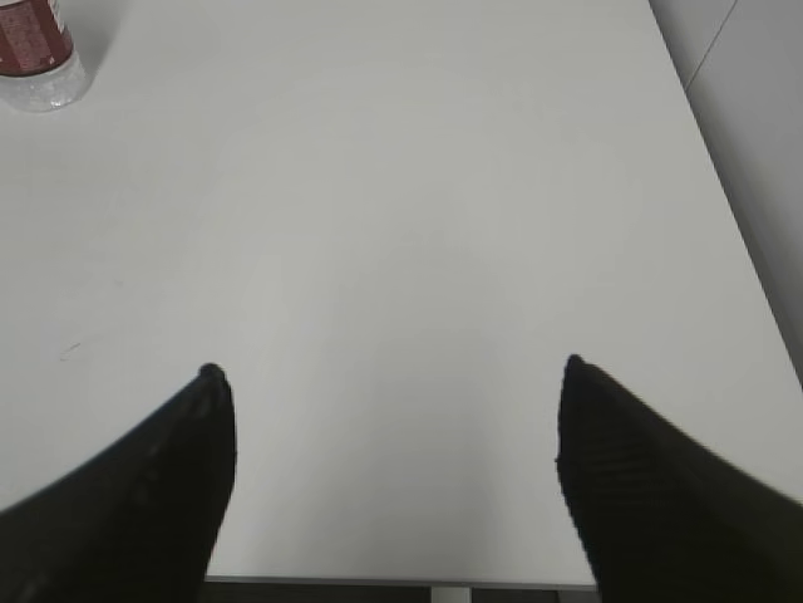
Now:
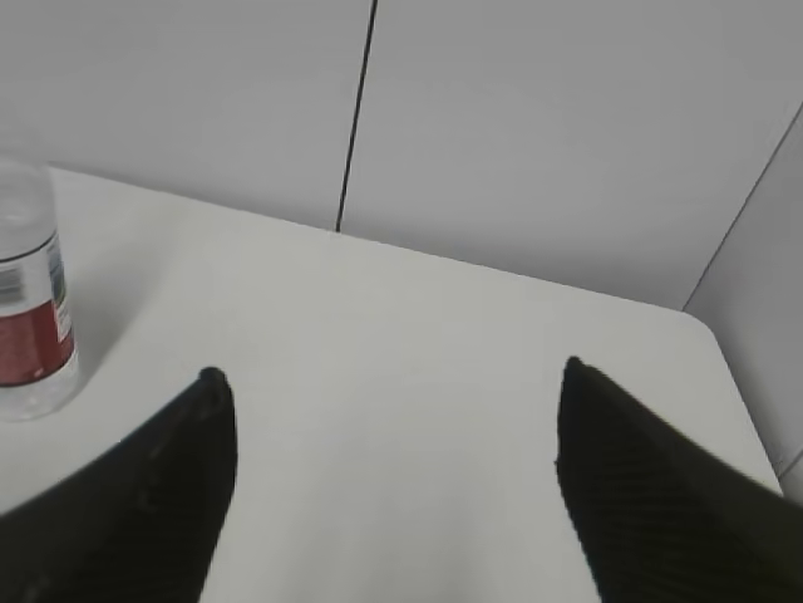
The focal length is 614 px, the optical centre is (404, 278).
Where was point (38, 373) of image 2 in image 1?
[51, 61]
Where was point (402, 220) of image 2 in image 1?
out of view
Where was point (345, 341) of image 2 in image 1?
[305, 28]
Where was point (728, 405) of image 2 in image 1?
[647, 40]
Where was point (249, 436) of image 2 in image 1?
[237, 103]
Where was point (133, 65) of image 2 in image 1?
out of view
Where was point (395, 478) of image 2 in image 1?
[362, 119]
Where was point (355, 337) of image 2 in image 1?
[313, 24]
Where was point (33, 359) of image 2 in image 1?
[44, 47]
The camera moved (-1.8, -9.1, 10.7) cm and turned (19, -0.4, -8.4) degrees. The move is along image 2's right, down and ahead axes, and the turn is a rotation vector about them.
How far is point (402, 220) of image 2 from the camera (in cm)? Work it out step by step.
Same point in image 1: out of view, so can't triangulate
Depth by eye: about 62.1 cm
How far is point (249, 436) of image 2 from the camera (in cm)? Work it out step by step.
Same point in image 1: (237, 103)
Lens distortion: small
Without the rotation = (237, 103) rotated by (-19, 0.4, 8.4) degrees = (260, 290)
Shift in y = 290 - 436 = -146 px
Pixels from centre = 290 - 278 = 12 px
Depth = (focal length * move down - pixels from centre * move ahead) / shift = (614 * (-9.1) - 12 * 10.7) / (-146) = (-5587.4 - 128.4) / (-146) = -5715.8 / (-146) = 39.1 cm
